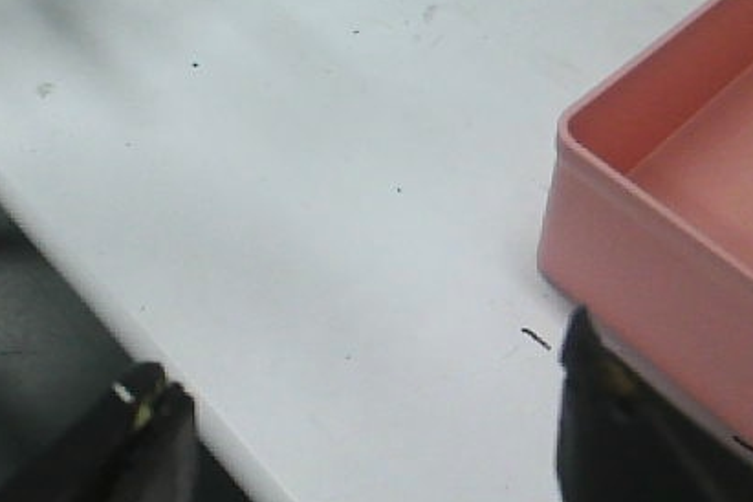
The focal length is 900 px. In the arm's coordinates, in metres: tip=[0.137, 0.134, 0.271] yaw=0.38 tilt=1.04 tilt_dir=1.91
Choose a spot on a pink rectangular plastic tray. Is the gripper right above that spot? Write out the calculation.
Pink rectangular plastic tray: pixel (748, 206)
Going straight down, the gripper lands: below the picture
Gap right in the picture ≈ 0.208 m
Gap up in the picture ≈ 0.226 m
Picture right, in the arm's axes = (cos(yaw), sin(yaw)) = (cos(0.38), sin(0.38)) = (0.929, 0.371)
Picture up, in the arm's axes = (-sin(yaw), cos(yaw)) = (-0.371, 0.929)
Move = gap right × picture right + gap up × picture up = 0.208 × (0.929, 0.371) + 0.226 × (-0.371, 0.929) = (0.109, 0.287) m
Goal = tip + move = (0.137, 0.134) + (0.109, 0.287) = (0.246, 0.421) m
Length of the move = √(0.109² + 0.287²) = 0.307 m
Lined up (within 0.02 m)? 0.307 ≥ 0.02, so no
